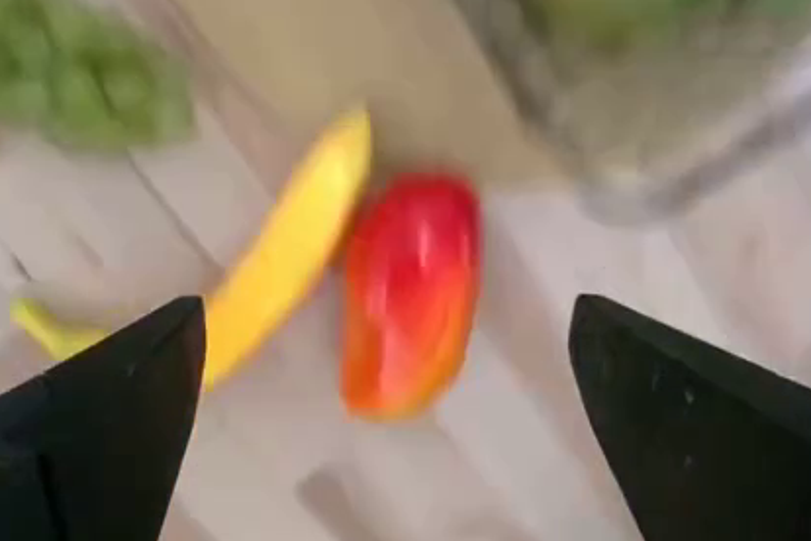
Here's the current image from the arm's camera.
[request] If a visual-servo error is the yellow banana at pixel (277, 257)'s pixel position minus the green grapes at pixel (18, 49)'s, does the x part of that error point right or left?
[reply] right
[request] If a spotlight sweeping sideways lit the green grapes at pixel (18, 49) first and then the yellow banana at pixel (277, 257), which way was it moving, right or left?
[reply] right
